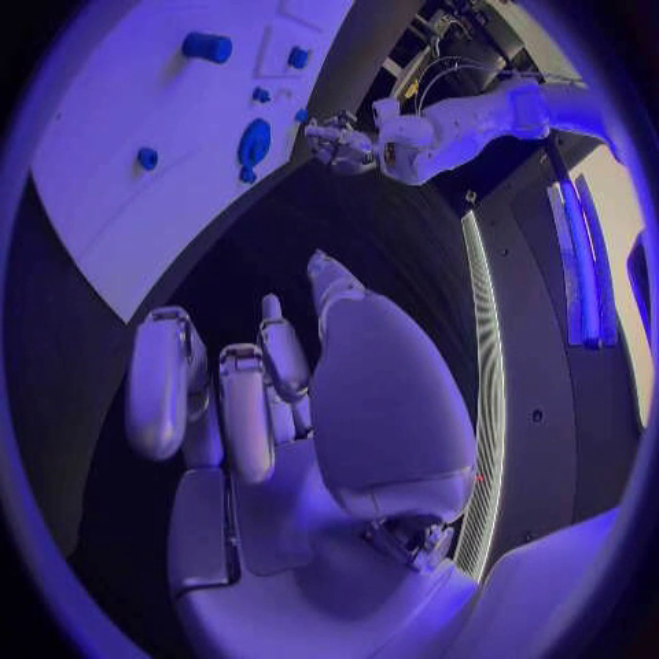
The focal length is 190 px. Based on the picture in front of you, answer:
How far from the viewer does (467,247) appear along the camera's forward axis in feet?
5.824

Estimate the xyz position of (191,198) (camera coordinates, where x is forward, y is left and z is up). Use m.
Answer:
(0.168, 0.160, 0.126)

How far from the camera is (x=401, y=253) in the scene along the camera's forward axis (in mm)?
1068

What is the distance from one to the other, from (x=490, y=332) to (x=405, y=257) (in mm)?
987

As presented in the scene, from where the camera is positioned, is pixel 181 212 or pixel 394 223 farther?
pixel 394 223

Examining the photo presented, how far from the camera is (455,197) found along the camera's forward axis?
78.17 inches

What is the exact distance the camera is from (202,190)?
7.02 inches

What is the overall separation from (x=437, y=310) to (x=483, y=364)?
0.626 meters

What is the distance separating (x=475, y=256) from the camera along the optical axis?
162.4cm

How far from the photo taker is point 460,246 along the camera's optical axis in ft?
5.505

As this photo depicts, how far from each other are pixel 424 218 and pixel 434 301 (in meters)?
0.721

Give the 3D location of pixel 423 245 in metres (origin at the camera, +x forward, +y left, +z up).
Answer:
(1.237, -0.757, 0.510)

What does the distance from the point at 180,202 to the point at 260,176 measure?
0.597 ft

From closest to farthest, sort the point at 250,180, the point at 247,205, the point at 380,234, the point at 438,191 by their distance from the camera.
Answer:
the point at 250,180, the point at 247,205, the point at 380,234, the point at 438,191

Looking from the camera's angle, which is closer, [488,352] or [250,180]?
[250,180]

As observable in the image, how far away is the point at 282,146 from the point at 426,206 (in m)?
1.770

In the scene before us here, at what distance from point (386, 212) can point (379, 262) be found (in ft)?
1.366

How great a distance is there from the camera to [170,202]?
140 mm

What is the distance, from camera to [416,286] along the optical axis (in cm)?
105.0

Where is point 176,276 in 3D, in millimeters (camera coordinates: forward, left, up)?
(226, 226, 64)

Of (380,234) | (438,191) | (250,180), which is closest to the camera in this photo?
(250,180)

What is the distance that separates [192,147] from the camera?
0.124 m

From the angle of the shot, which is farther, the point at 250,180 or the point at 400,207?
the point at 400,207
